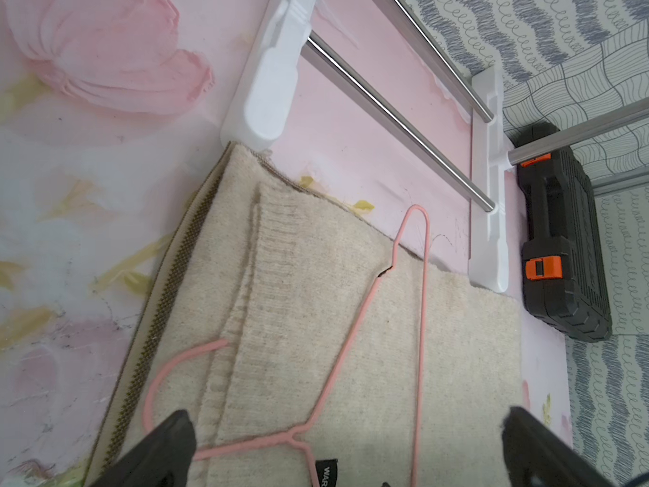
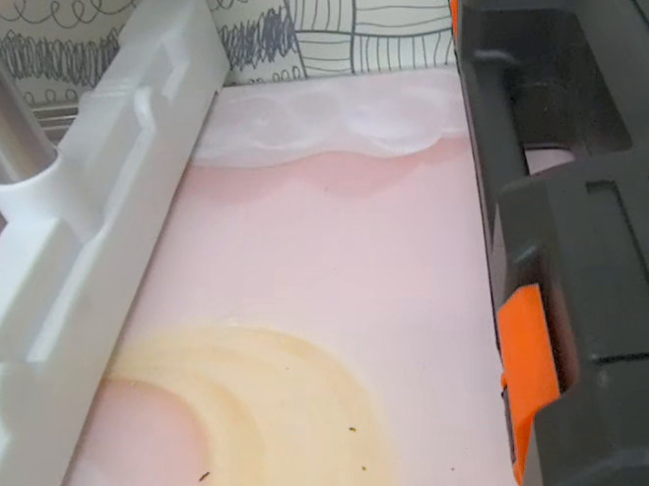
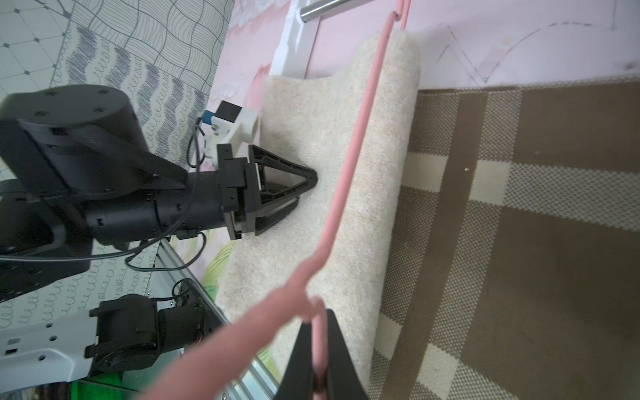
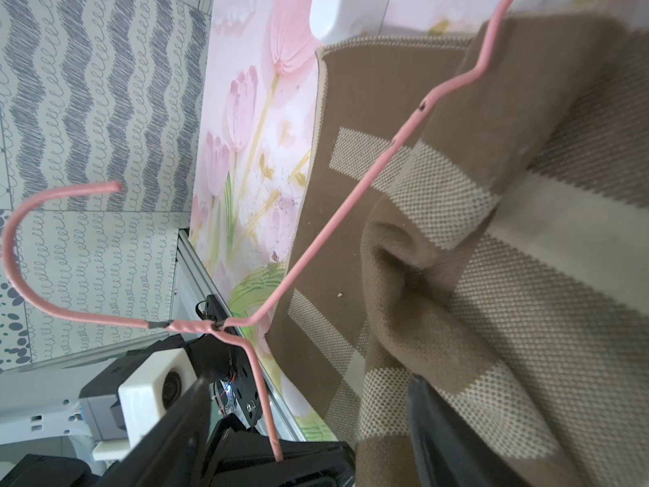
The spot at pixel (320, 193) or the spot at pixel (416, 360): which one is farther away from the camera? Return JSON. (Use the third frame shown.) {"answer": "spot at pixel (320, 193)"}
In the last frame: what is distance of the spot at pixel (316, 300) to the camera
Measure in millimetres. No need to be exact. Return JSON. {"answer_mm": 252}
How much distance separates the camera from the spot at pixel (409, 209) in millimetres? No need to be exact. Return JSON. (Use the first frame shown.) {"answer_mm": 390}
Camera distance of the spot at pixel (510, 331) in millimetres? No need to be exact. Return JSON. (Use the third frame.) {"answer_mm": 154}
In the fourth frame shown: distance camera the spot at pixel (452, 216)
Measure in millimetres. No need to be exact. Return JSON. {"answer_mm": 135}
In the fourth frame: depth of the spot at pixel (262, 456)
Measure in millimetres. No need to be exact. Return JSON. {"answer_mm": 160}
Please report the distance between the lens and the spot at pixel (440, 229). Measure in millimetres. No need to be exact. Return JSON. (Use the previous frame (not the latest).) {"answer_mm": 193}
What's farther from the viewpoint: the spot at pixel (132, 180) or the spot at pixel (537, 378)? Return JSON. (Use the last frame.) {"answer": "spot at pixel (132, 180)"}
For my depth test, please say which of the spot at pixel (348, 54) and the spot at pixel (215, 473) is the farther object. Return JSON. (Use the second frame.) {"answer": "spot at pixel (348, 54)"}
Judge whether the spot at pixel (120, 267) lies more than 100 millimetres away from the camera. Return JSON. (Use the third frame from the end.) {"answer": true}
